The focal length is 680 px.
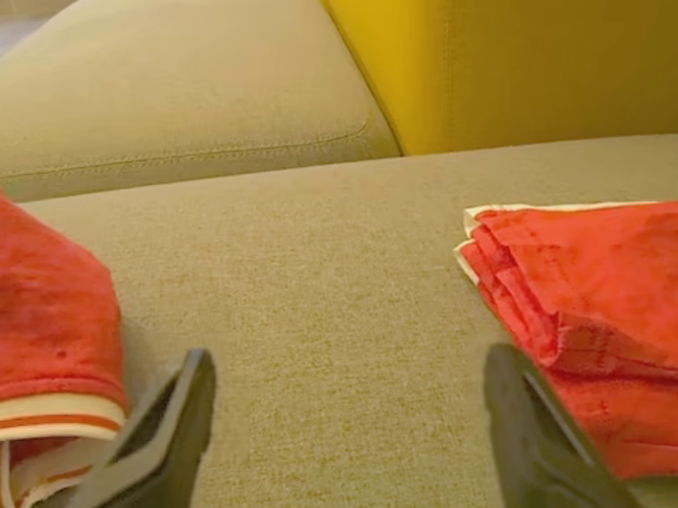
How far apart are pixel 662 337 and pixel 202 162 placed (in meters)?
0.50

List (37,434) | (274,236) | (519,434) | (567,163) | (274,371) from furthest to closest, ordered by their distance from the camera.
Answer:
(567,163) → (274,236) → (274,371) → (37,434) → (519,434)

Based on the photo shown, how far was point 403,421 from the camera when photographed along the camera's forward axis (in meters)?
0.26

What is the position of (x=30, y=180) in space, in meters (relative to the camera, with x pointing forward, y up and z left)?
(0.648, 0.070, 0.294)

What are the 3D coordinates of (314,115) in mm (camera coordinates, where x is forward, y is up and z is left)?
(700, 142, 24)

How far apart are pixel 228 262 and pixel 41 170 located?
373mm

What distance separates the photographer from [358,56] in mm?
936

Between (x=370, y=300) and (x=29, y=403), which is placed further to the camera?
(x=370, y=300)

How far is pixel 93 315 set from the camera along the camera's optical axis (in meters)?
0.26

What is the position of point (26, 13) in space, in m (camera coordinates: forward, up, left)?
(3.277, 1.170, 1.513)

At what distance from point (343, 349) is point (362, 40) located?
2.262 ft

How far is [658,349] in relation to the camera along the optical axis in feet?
0.76

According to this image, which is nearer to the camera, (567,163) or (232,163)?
(567,163)

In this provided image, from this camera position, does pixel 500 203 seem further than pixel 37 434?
Yes

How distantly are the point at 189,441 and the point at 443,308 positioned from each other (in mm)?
233

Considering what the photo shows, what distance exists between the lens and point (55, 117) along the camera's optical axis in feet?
2.30

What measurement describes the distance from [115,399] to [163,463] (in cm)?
16.6

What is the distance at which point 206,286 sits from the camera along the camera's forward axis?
0.34m

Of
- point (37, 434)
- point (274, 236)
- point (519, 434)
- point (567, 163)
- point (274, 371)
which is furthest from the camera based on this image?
point (567, 163)

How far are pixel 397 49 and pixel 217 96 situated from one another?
197mm

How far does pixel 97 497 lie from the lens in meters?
0.08

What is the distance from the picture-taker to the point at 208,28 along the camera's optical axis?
38.47 inches

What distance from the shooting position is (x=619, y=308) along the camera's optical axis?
0.830 ft
